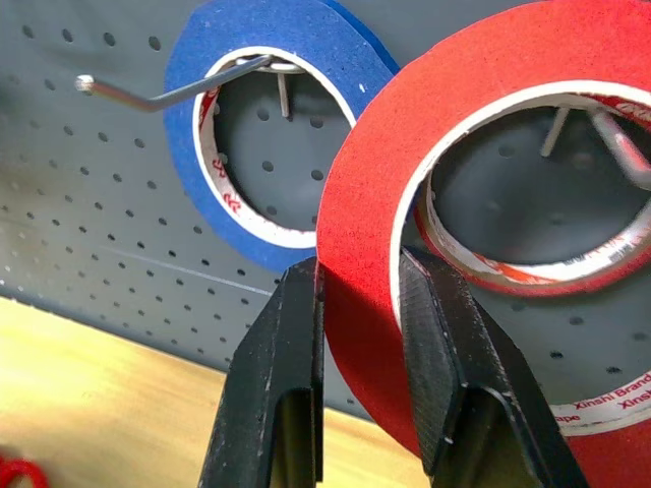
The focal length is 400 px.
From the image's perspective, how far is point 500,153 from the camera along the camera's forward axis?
0.437ft

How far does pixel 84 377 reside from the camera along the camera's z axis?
313mm

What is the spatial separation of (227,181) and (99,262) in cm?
16.4

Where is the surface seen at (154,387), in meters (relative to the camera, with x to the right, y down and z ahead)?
(-0.126, 0.113, 0.306)

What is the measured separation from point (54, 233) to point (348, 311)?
0.907 ft

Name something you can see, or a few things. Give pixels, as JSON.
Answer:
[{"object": "wire hook", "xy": [622, 142]}]

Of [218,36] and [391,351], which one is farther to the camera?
[218,36]

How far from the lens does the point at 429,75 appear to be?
87 millimetres

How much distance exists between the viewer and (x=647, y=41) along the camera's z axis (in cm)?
7.9

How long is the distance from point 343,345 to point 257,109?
0.355 ft

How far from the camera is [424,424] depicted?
69 mm

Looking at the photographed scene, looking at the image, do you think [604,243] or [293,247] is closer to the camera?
[604,243]

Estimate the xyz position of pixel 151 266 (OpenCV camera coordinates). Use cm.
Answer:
(-11.3, 1.8, 27.0)

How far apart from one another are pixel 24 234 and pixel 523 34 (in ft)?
1.148

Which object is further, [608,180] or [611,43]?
[608,180]

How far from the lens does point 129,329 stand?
335 millimetres

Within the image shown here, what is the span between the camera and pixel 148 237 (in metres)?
0.251

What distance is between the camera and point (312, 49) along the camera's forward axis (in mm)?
127
